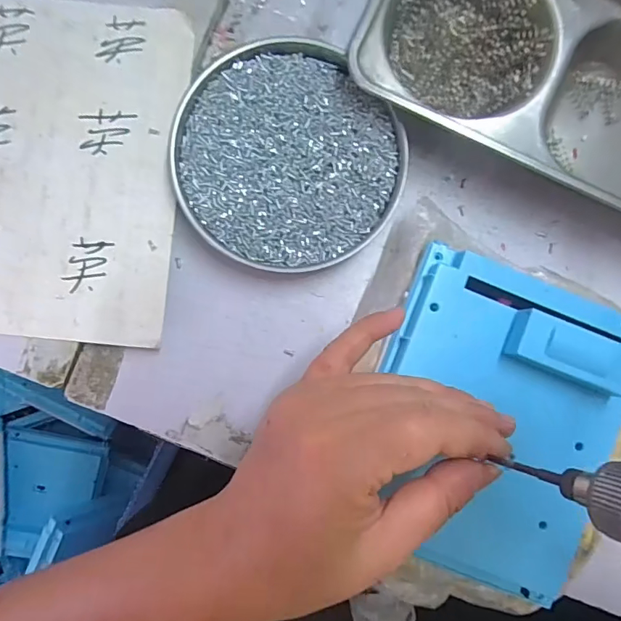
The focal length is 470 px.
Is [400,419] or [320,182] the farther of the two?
[320,182]

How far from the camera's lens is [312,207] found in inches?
11.41

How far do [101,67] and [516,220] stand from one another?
0.279 metres

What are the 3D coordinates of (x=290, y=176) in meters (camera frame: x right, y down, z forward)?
(-0.012, -0.082, 0.291)

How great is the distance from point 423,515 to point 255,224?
18.5 centimetres

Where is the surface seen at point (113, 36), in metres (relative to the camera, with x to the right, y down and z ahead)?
(-0.123, -0.171, 0.297)

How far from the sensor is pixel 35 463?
1.949ft

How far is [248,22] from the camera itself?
309 mm

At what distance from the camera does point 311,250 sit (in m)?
0.288

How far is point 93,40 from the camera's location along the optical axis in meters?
0.294

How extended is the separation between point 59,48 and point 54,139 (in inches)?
2.27

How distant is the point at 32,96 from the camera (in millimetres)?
294

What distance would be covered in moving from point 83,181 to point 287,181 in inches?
4.97

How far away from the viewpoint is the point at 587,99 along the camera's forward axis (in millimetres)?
311

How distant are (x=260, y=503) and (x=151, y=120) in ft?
0.781

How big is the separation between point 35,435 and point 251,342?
0.468 metres

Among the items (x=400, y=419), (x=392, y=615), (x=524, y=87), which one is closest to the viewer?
(x=400, y=419)

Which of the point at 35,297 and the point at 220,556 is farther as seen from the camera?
the point at 35,297

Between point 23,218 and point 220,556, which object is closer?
point 220,556

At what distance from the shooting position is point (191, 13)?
0.299m

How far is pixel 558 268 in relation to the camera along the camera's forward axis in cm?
30.9

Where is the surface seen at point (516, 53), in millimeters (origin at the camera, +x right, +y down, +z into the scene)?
(122, -152, 286)

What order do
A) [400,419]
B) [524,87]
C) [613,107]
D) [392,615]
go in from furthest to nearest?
[613,107], [524,87], [392,615], [400,419]
